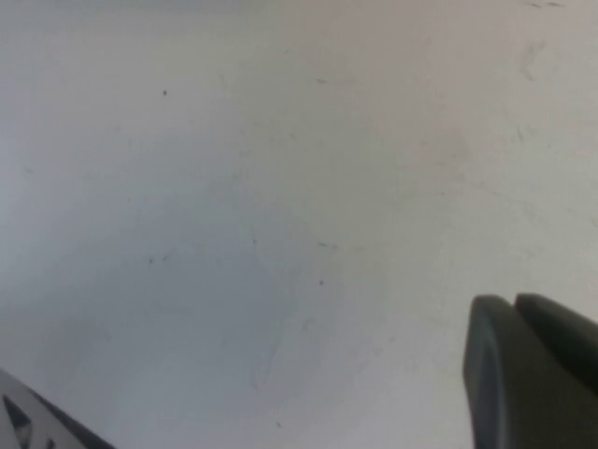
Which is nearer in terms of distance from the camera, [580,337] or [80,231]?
[580,337]

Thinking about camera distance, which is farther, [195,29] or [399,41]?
[195,29]

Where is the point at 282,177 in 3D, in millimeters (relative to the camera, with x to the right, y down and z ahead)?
(-6, -36, 375)

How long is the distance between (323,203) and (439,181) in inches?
2.87

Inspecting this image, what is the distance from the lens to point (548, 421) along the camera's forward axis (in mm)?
58

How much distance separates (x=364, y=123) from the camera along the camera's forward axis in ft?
1.190

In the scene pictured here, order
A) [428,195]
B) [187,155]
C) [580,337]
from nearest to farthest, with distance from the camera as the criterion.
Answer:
[580,337] < [428,195] < [187,155]

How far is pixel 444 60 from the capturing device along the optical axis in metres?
0.353

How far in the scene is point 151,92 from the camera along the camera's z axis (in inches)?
16.48

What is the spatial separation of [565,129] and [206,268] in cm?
23.6

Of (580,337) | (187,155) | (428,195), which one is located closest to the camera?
(580,337)

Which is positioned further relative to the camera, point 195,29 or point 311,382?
point 195,29

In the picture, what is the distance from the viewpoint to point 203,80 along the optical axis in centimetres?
40.6

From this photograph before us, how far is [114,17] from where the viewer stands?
441mm

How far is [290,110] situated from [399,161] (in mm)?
83

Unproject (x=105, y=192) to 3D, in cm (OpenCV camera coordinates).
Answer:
(-13.7, -2.8, 41.7)

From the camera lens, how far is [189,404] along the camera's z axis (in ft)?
1.216

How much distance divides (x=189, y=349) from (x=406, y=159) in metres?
0.188

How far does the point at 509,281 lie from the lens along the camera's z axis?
0.322 meters

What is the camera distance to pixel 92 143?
0.428m

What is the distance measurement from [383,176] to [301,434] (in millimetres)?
167

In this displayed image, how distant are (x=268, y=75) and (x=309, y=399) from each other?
0.217 meters

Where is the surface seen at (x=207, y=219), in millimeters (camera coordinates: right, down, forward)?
(-57, -8, 387)
